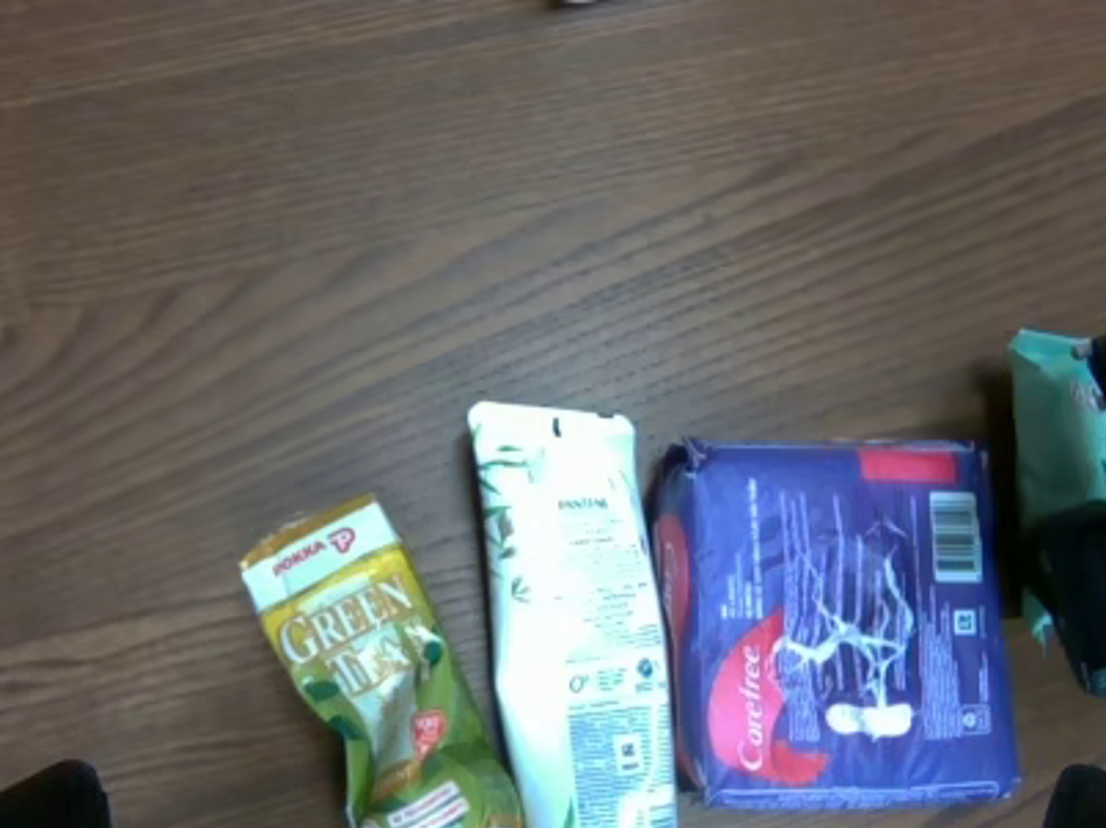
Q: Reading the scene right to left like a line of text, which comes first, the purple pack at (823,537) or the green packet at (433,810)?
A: The purple pack
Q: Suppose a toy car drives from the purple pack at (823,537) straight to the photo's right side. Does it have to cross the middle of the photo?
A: No
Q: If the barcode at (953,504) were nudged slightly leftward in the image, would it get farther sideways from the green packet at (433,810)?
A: No
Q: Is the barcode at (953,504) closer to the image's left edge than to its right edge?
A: No
